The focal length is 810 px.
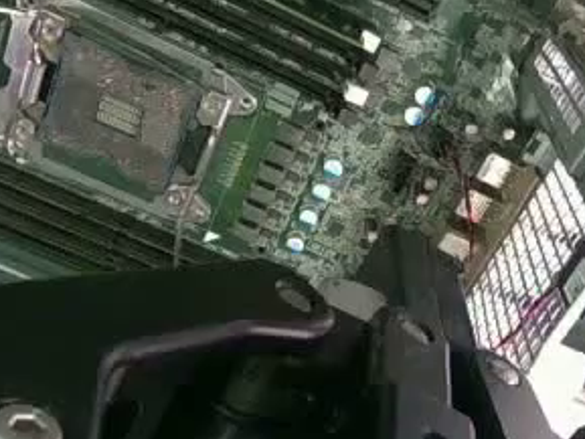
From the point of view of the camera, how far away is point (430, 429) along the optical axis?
0.093m

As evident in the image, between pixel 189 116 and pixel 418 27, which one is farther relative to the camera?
pixel 189 116

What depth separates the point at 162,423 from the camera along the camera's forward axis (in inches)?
4.11

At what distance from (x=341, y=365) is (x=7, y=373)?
0.050 meters

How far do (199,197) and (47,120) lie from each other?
0.071 metres

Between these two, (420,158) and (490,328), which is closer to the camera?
(490,328)

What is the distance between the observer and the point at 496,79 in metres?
0.333

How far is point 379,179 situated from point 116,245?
127 millimetres

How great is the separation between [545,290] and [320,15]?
14.6 cm

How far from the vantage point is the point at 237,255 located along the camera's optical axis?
38.2cm

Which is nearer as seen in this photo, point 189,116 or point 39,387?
point 39,387

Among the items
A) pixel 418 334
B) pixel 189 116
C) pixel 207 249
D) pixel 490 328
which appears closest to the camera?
pixel 418 334

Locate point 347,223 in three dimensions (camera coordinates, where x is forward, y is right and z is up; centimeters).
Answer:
(36.9, 2.5, -0.2)

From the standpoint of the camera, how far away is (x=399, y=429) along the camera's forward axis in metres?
0.090

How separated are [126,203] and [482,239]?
0.525 feet

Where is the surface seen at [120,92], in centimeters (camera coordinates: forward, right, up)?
(35.0, -7.1, 5.3)

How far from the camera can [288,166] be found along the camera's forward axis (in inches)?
14.12

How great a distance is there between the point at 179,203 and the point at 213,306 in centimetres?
26.7

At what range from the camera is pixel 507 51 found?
32.9 cm

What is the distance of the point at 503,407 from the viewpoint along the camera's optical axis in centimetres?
11.4

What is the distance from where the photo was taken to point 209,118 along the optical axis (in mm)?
351

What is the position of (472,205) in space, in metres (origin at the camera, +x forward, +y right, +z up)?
(0.341, 0.077, 0.006)

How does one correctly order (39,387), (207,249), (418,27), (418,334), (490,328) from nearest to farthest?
(39,387), (418,334), (490,328), (418,27), (207,249)
